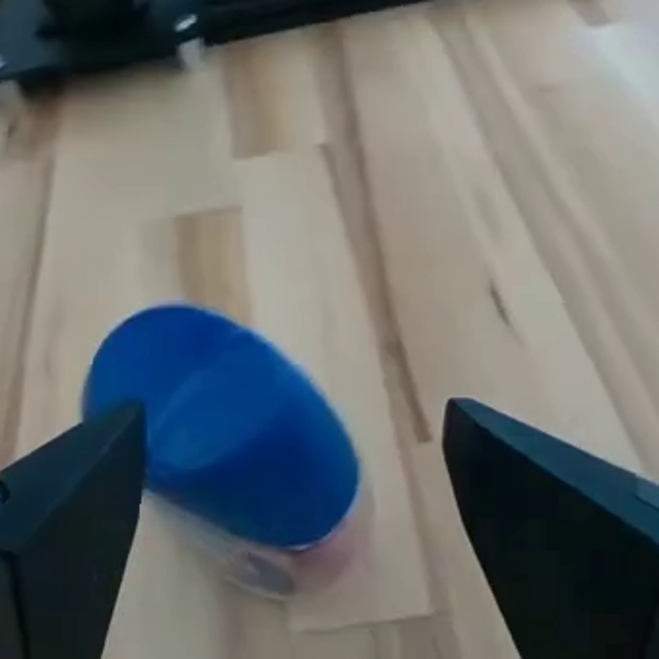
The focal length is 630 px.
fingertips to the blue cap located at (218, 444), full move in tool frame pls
left 1.6 centimetres, then down 1.0 centimetres, then forward 0.9 centimetres

